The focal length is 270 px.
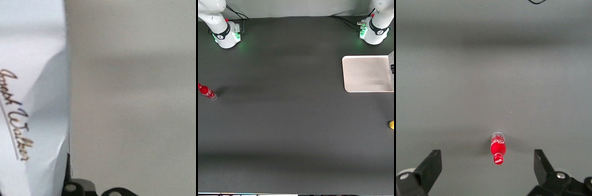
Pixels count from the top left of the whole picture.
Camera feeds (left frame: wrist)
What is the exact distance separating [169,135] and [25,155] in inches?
7.50

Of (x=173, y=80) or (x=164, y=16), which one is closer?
(x=164, y=16)

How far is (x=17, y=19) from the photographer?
0.07 metres

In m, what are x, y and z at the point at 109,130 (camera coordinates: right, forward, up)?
(0.010, 0.245, -0.028)

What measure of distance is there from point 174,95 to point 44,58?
18.0 cm

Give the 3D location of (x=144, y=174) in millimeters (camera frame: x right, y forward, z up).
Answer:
(43, 268, -71)

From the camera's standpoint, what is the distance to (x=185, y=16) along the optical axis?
21.5cm

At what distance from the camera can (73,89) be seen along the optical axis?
0.738ft

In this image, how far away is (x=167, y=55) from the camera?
226 millimetres

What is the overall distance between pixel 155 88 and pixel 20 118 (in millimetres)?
169

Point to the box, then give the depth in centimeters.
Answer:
[5, 80], 7.9 centimeters

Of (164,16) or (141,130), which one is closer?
(164,16)

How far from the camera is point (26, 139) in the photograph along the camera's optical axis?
85 mm

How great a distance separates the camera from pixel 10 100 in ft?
0.27

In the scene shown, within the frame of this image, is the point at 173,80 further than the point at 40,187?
Yes

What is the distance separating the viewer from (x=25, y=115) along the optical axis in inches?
3.26

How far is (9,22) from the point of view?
7.4cm

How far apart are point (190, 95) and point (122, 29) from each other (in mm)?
85
